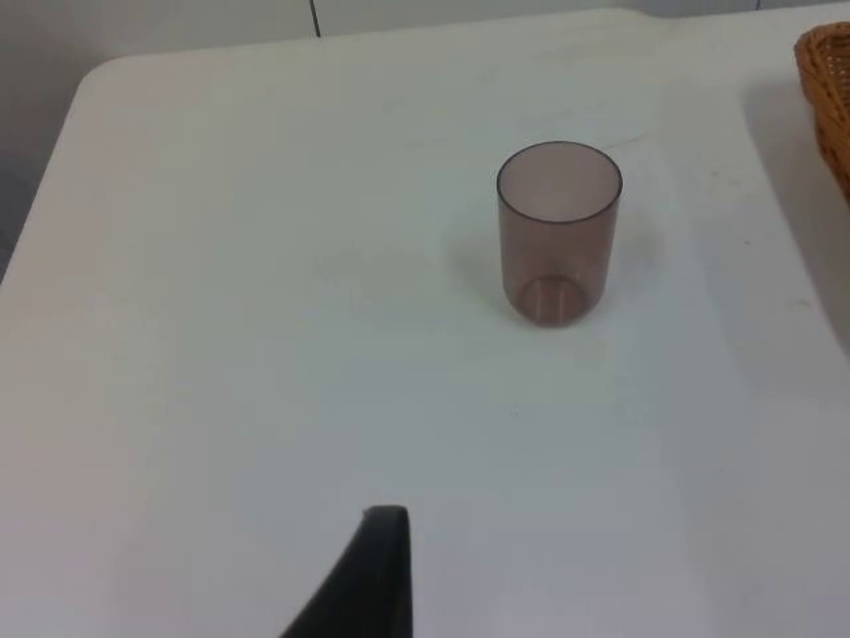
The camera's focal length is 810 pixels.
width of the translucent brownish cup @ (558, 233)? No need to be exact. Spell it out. six centimetres
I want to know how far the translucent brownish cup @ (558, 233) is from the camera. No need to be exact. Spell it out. forty-three centimetres
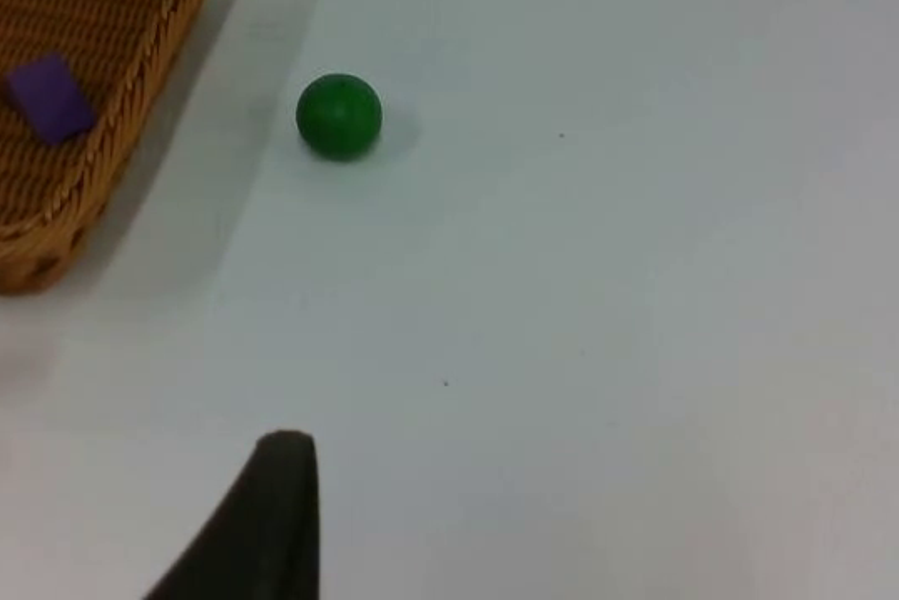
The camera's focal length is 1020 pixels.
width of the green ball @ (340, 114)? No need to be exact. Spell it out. four centimetres
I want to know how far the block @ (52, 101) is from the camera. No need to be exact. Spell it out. fifty-two centimetres
